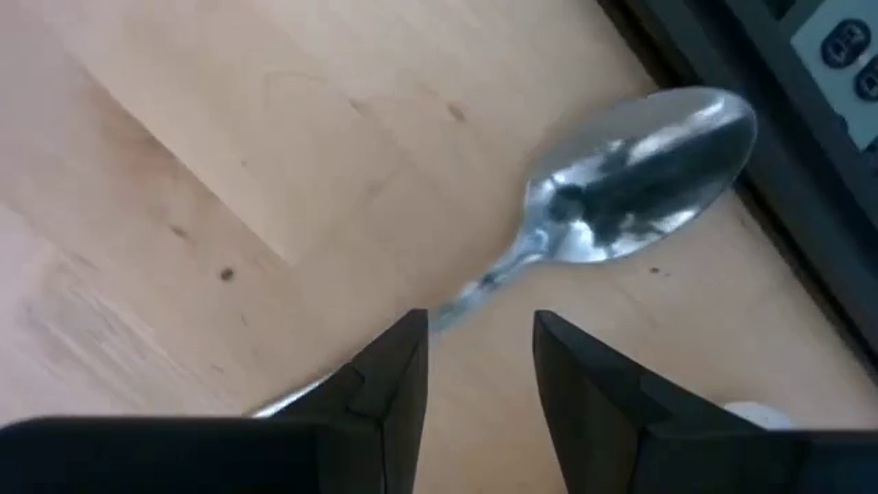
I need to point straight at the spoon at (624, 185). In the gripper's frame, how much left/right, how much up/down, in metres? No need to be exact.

right by 0.03 m / up by 0.03 m

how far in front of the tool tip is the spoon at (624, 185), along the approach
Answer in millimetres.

about 5 mm

